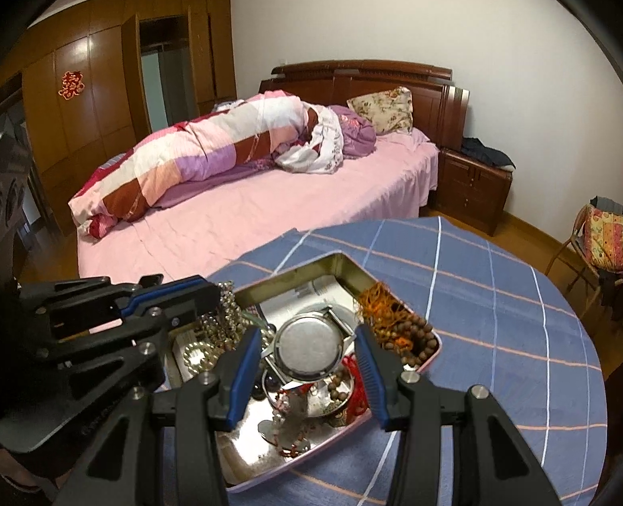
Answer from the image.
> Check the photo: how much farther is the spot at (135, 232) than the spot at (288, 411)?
The range offset of the spot at (135, 232) beyond the spot at (288, 411) is 50.7 centimeters.
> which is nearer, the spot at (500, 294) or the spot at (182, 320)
For the spot at (500, 294) versus the spot at (182, 320), closer to the camera is the spot at (182, 320).
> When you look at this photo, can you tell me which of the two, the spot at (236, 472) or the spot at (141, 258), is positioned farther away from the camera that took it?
Of the spot at (236, 472) and the spot at (141, 258), the more remote from the camera is the spot at (141, 258).
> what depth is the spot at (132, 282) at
The spot at (132, 282) appears at a camera distance of 48.6 centimeters.
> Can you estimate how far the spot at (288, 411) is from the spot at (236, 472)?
The direct distance between the spot at (236, 472) and the spot at (288, 411) works out to 6.9 centimeters.
